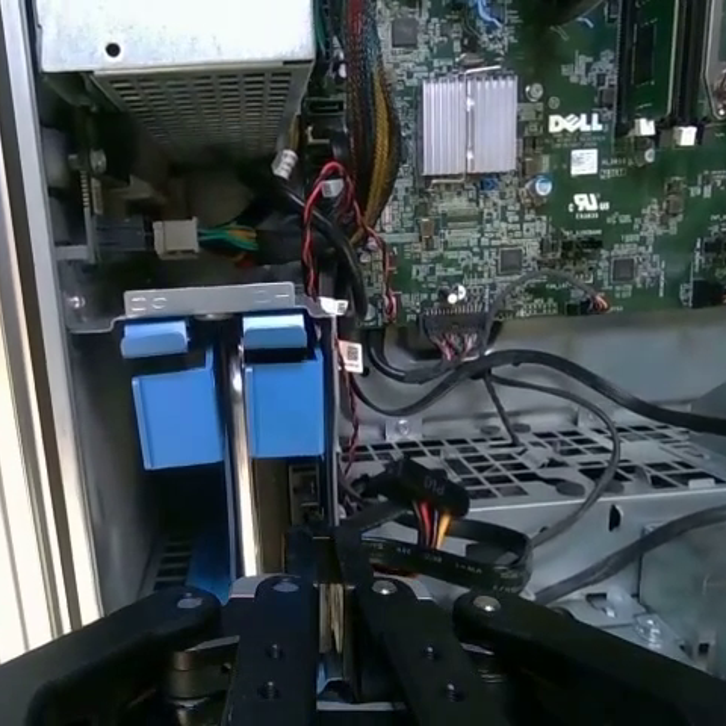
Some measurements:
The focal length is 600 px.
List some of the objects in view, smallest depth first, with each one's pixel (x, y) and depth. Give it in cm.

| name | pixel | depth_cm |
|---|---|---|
| silver heatsink | [206, 79] | 14.5 |
| white plastic connector | [173, 239] | 20.4 |
| black cable | [350, 265] | 21.8 |
| black cable | [602, 484] | 23.2 |
| white plastic connector | [643, 127] | 26.4 |
| white plastic connector | [285, 162] | 26.6 |
| white plastic connector | [681, 136] | 26.7 |
| silver heatsink | [468, 124] | 27.5 |
| black cable | [513, 286] | 29.4 |
| black cable | [375, 347] | 29.9 |

